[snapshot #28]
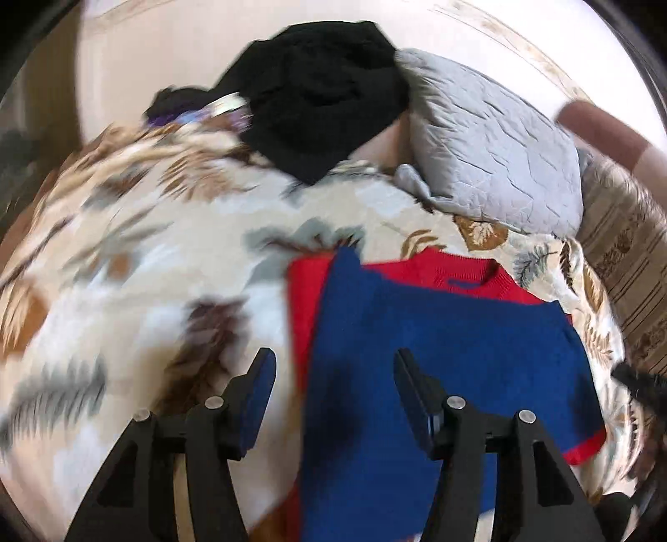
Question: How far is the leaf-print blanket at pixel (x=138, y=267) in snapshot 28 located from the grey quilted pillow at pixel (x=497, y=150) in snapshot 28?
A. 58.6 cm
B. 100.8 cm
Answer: A. 58.6 cm

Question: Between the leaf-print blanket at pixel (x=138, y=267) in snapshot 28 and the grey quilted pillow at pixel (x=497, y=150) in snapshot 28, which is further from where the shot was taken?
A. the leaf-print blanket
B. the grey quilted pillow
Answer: B. the grey quilted pillow

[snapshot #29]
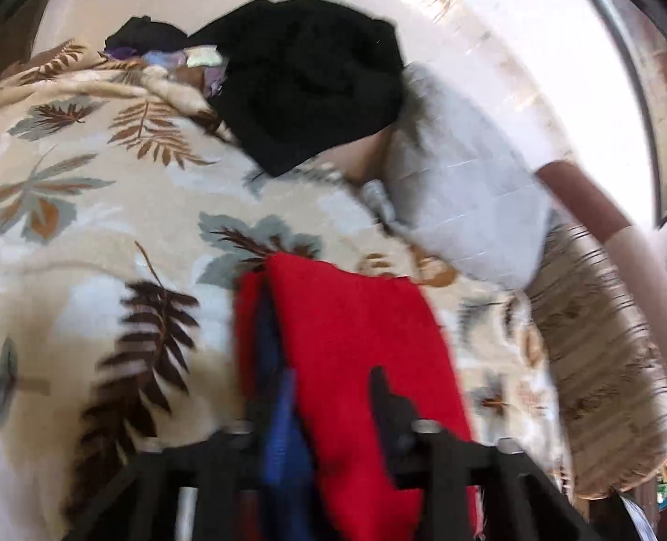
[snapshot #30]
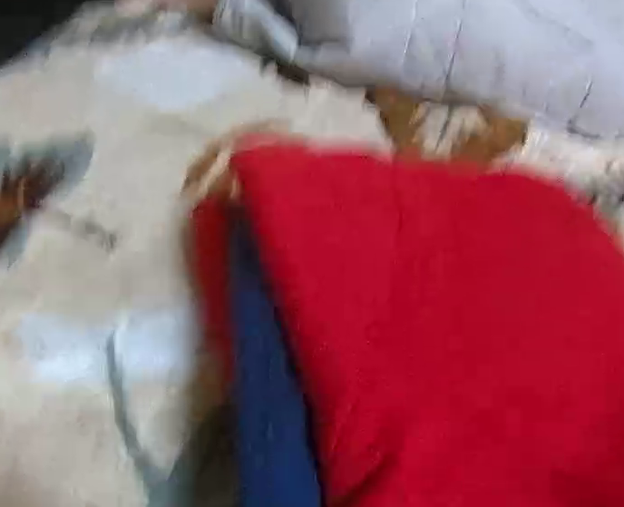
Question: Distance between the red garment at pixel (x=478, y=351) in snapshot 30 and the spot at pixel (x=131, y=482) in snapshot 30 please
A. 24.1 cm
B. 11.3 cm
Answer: B. 11.3 cm

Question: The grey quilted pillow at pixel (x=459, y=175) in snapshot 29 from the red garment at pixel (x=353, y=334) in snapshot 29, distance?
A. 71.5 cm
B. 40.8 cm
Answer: B. 40.8 cm

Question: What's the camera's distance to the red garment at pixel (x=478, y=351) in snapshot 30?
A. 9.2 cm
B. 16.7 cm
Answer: B. 16.7 cm

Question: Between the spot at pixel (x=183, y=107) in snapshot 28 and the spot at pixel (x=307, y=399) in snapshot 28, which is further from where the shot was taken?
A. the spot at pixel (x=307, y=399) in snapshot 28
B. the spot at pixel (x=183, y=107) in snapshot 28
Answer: B. the spot at pixel (x=183, y=107) in snapshot 28

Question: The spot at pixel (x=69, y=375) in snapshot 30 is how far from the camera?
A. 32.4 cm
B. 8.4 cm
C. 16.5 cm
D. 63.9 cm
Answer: C. 16.5 cm

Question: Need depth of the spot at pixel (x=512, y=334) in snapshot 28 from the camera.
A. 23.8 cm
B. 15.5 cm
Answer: A. 23.8 cm

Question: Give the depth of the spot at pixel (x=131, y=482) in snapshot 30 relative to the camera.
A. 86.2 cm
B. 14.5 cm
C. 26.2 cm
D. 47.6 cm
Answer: B. 14.5 cm

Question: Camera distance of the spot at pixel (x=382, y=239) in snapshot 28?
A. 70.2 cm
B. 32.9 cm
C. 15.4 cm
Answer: B. 32.9 cm

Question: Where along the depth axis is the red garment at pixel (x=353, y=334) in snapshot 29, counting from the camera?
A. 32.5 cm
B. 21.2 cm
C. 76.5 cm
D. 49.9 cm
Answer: B. 21.2 cm

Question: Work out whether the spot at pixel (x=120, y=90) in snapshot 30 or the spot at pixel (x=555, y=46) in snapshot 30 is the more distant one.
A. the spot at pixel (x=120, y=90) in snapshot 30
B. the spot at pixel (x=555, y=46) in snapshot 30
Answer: B. the spot at pixel (x=555, y=46) in snapshot 30

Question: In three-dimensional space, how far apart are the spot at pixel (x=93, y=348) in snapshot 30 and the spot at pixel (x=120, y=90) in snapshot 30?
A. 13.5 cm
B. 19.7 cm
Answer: B. 19.7 cm

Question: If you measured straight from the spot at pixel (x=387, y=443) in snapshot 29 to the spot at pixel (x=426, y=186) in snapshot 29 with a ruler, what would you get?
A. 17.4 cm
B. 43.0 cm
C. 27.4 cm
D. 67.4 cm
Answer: B. 43.0 cm

